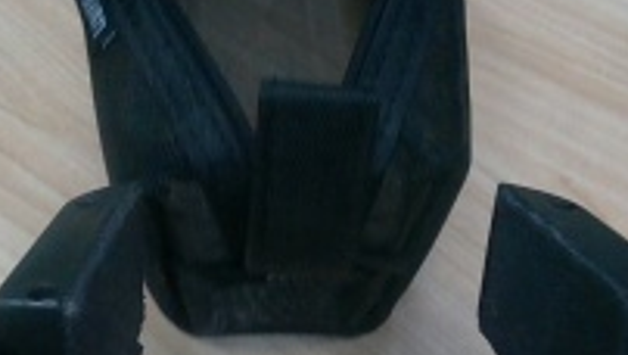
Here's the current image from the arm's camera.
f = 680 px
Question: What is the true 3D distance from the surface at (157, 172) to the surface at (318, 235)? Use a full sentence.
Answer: The distance of the surface at (157, 172) from the surface at (318, 235) is about 3.2 cm.

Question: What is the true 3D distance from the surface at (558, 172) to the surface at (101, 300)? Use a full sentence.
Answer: The distance of the surface at (558, 172) from the surface at (101, 300) is about 16.6 cm.

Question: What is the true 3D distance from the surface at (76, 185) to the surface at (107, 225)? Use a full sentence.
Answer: The distance of the surface at (76, 185) from the surface at (107, 225) is about 11.8 cm.

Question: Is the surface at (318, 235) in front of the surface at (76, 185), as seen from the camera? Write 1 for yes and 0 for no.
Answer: 1

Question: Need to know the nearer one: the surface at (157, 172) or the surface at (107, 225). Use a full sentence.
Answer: Of the two, the surface at (157, 172) and the surface at (107, 225), the one nearest the camera is the surface at (107, 225).

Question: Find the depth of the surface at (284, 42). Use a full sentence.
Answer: The camera sees the surface at (284, 42) at a depth of 23.7 cm.

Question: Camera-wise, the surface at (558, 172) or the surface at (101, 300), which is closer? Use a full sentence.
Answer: Depth-wise, of the surface at (558, 172) and the surface at (101, 300), the nearer is the surface at (101, 300).

